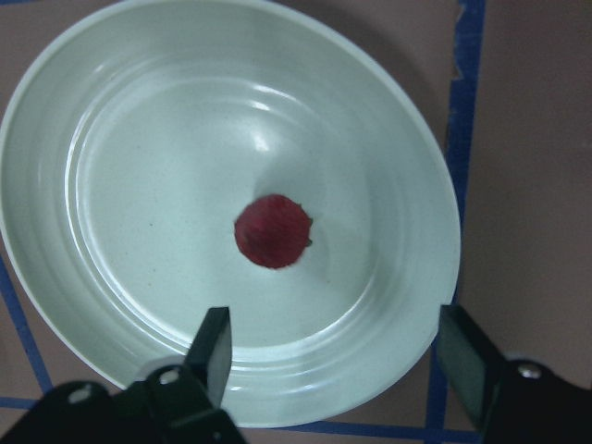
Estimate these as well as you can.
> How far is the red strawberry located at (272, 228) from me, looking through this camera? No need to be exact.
7 inches
